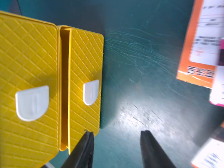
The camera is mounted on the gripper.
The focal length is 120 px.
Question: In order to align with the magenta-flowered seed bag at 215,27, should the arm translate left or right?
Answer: Right

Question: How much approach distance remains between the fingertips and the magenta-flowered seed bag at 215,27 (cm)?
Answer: 7.5 cm

